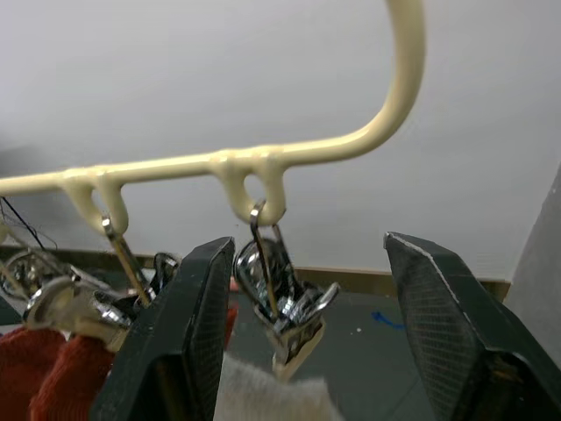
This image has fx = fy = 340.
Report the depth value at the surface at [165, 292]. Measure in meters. Around 0.072 meters
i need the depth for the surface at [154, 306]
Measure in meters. Around 0.069 meters
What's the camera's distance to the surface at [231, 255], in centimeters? Around 9.8 centimeters
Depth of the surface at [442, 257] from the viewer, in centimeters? Around 7.9 centimeters
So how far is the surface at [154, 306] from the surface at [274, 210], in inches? Around 2.0 inches
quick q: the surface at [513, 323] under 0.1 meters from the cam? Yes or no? Yes
